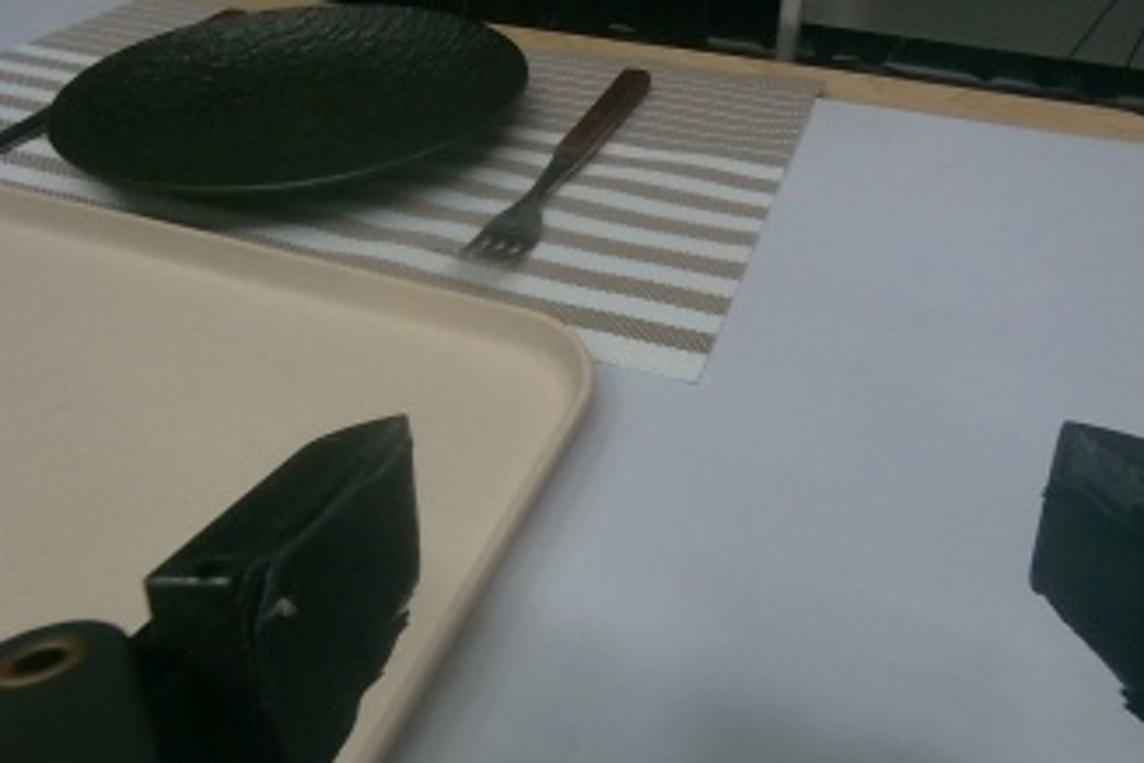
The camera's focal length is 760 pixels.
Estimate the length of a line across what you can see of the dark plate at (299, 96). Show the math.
Real size ≈ 20.3 cm
Edge pixels: (49, 126), (525, 73)
Size in pixels = sqrt((525 - 49)^2 + (126 - 73)^2) = 479 px
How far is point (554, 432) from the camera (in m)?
0.22
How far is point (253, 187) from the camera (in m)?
0.28
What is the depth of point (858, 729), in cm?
16.4
